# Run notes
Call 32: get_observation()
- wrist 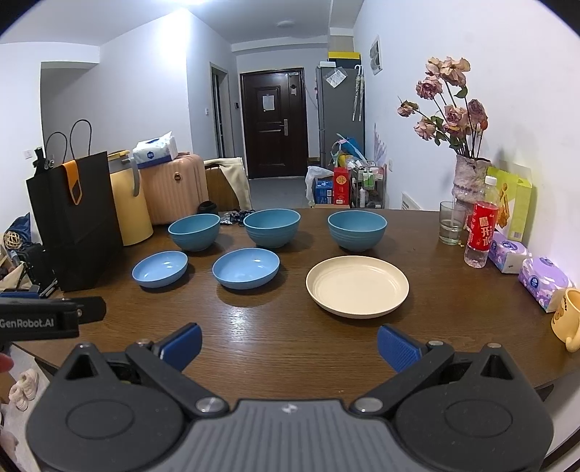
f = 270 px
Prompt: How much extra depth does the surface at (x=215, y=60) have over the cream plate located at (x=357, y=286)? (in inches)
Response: approximately 102.5 inches

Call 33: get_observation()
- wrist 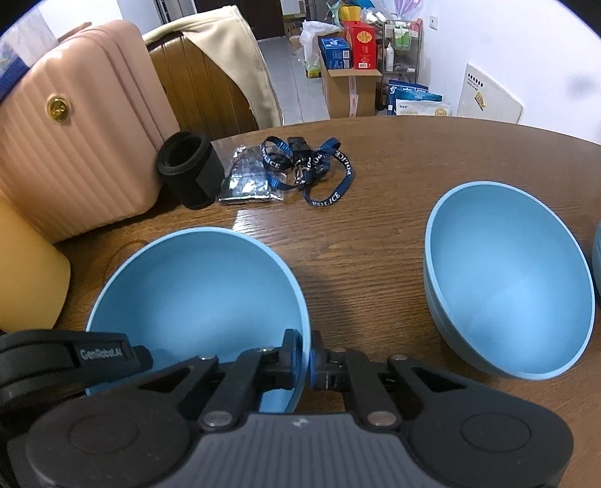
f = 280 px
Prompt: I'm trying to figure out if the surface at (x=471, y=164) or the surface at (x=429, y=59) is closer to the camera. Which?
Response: the surface at (x=471, y=164)

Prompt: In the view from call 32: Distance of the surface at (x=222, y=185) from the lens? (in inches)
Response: approximately 43.5 inches

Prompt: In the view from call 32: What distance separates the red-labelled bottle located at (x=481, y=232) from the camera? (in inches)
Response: approximately 20.4 inches

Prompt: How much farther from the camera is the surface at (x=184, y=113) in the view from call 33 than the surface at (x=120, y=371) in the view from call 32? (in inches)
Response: 14.0 inches

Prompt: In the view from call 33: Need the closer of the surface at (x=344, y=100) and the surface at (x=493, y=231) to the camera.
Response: the surface at (x=493, y=231)

